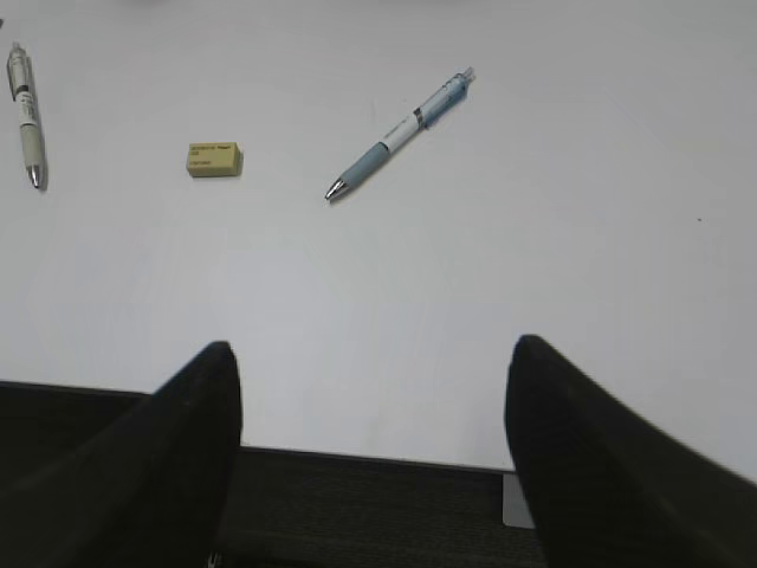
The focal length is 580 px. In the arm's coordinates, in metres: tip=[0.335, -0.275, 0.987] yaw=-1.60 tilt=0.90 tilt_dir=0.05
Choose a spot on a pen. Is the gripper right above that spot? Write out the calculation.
Pen: at (453, 91)
Going straight down, the gripper lands at: (421, 539)
Error right in the picture ≈ 0.043 m
Error up in the picture ≈ 0.256 m
Picture right, in the arm's axes = (cos(yaw), sin(yaw)) = (cos(-1.60), sin(-1.60)) = (-0.029, -1.000)
Picture up, in the arm's axes = (-sin(yaw), cos(yaw)) = (1.000, -0.029)
Move = error right * picture right + error up * picture up = 0.043 * (-0.029, -1.000) + 0.256 * (1.000, -0.029) = (0.255, -0.050) m
Target = tip + move = (0.335, -0.275) + (0.255, -0.050) = (0.590, -0.325) m
Length of the move = sqrt(0.255^2 + (-0.050)^2) = 0.260 m
Lined up (within 0.02 m)? 0.260 >= 0.02, so no
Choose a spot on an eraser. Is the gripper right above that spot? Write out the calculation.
Eraser: at (214, 159)
Going straight down, the gripper lands at: (421, 539)
Error right in the picture ≈ -0.119 m
Error up in the picture ≈ 0.207 m
Picture right, in the arm's axes = (cos(yaw), sin(yaw)) = (cos(-1.60), sin(-1.60)) = (-0.029, -1.000)
Picture up, in the arm's axes = (-sin(yaw), cos(yaw)) = (1.000, -0.029)
Move = error right * picture right + error up * picture up = -0.119 * (-0.029, -1.000) + 0.207 * (1.000, -0.029) = (0.210, 0.113) m
Target = tip + move = (0.335, -0.275) + (0.210, 0.113) = (0.545, -0.162) m
Length of the move = sqrt(0.210^2 + 0.113^2) = 0.238 m
Lined up (within 0.02 m)? 0.238 >= 0.02, so no
